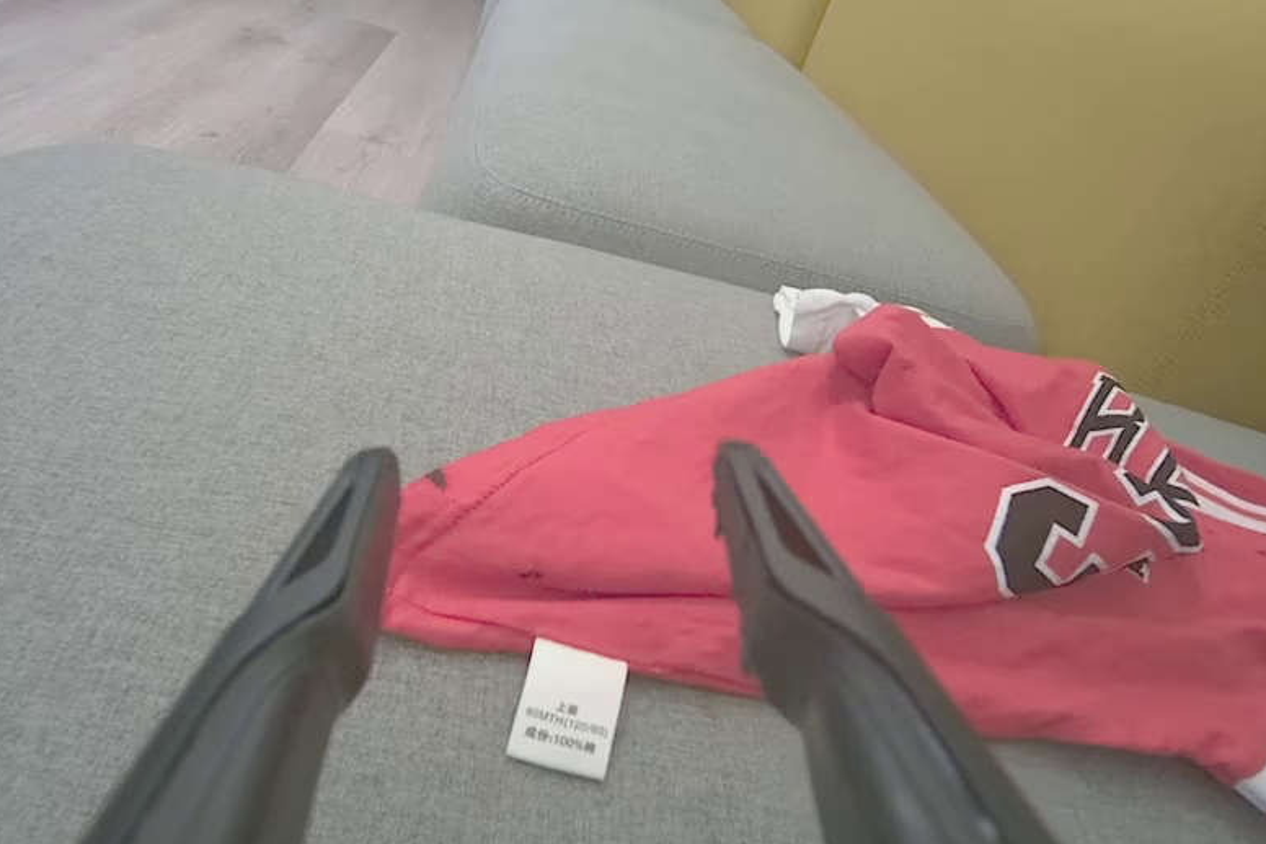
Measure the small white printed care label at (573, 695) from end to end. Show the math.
Actual size ≈ 3.1 cm
Edge pixels: (553, 769), (585, 651)
Size in pixels = sqrt((585 - 553)^2 + (769 - 651)^2) = 122 px
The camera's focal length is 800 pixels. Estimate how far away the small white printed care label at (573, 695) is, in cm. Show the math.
Distance = focal length * actual size / size in pixels = 800 * 3.1 / 122 = 20.3 cm
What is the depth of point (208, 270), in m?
0.335
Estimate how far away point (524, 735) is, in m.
0.199
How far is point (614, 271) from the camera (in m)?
0.452
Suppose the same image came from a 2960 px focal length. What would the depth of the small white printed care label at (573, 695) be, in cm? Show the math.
Distance = focal length * actual size / size in pixels = 2960 * 3.1 / 122 = 75.2 cm
